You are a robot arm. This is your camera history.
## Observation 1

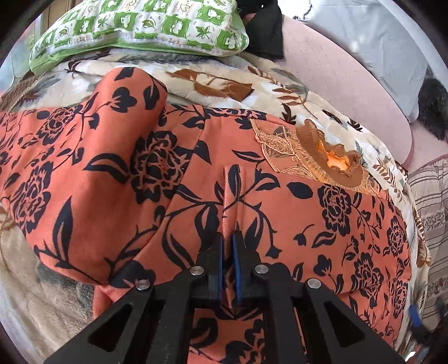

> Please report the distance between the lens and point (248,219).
Point (248,219) has a depth from the camera of 133 mm.
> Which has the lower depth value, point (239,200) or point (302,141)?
Comparing how far point (239,200) and point (302,141) are from the camera, the nearer is point (239,200).
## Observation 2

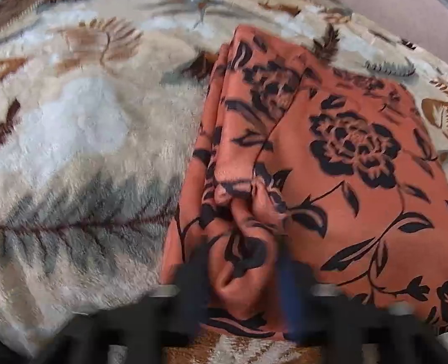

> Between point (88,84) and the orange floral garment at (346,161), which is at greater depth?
Comparing how far point (88,84) and the orange floral garment at (346,161) are from the camera, the farther is point (88,84).
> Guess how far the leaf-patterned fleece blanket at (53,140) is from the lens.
The distance from the camera to the leaf-patterned fleece blanket at (53,140) is 167 mm.
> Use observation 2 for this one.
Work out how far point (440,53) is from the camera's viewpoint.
Point (440,53) is at a depth of 453 mm.
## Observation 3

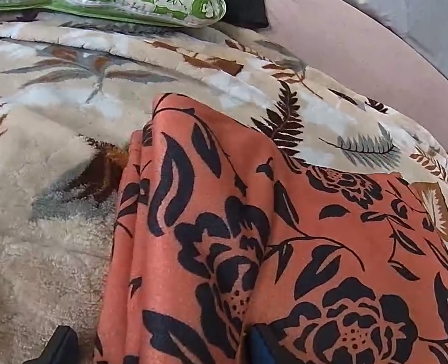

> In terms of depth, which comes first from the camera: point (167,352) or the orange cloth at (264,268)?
In this photo, of point (167,352) and the orange cloth at (264,268), the one closer to the camera is point (167,352).
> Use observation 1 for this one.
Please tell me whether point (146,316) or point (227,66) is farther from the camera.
Looking at point (146,316) and point (227,66), the one further back is point (227,66).
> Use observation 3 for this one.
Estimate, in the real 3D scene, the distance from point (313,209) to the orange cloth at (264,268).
Going straight from point (313,209) to the orange cloth at (264,268) covers 56 mm.
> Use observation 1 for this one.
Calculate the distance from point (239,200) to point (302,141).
The distance of point (239,200) from point (302,141) is about 137 mm.
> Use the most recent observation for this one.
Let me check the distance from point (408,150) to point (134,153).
A string stretched from point (408,150) to point (134,153) would measure 544 mm.
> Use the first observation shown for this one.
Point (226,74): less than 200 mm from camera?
No
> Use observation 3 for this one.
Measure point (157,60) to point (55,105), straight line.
Taking depth into account, point (157,60) and point (55,105) are 146 mm apart.
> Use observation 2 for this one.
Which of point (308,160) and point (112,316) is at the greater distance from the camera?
Of point (308,160) and point (112,316), the one with the larger depth is point (308,160).
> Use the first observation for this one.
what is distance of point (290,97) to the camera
The distance between the lens and point (290,97) is 285 mm.
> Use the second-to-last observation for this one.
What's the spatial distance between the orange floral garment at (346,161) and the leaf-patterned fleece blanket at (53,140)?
Measured in 3D, the distance from the orange floral garment at (346,161) to the leaf-patterned fleece blanket at (53,140) is 216 mm.
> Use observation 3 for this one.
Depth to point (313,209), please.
The camera depth at point (313,209) is 164 mm.
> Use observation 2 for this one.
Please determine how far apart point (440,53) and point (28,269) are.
Measured point to point, point (440,53) and point (28,269) are 901 mm apart.
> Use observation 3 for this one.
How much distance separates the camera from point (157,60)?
The distance from the camera to point (157,60) is 324 mm.
